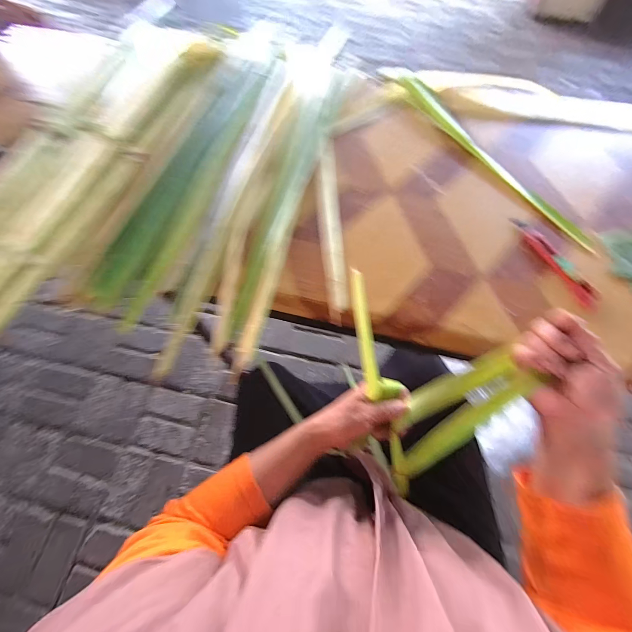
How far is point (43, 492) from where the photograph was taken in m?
0.926

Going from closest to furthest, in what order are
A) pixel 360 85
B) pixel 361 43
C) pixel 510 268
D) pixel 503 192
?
pixel 510 268 < pixel 503 192 < pixel 360 85 < pixel 361 43

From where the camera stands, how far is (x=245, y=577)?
214 millimetres

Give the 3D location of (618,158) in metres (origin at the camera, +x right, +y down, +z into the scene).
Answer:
(0.557, -0.290, 0.536)

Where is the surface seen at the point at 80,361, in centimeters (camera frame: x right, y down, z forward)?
(-88.6, 17.2, 109.9)

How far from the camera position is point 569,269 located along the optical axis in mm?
426

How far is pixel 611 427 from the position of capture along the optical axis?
0.895 feet

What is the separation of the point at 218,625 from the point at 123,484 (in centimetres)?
102.4

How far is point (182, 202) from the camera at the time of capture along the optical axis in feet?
1.595

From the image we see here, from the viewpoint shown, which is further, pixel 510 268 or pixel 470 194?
pixel 470 194

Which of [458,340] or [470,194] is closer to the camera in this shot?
[458,340]

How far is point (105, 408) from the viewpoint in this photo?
3.605 ft

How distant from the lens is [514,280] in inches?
16.89

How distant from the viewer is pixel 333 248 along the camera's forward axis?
1.495 ft

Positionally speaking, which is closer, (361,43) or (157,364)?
(157,364)

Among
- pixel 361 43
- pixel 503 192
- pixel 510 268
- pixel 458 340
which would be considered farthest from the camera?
pixel 361 43

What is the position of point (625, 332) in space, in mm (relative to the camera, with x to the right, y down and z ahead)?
(422, 23, 398)

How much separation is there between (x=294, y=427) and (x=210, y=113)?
1.915 ft

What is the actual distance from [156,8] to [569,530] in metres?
1.361

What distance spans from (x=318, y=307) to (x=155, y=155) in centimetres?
39.8

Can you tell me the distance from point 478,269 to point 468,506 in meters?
0.360

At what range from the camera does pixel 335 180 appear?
1.695ft

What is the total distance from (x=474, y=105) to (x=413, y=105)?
14.4cm
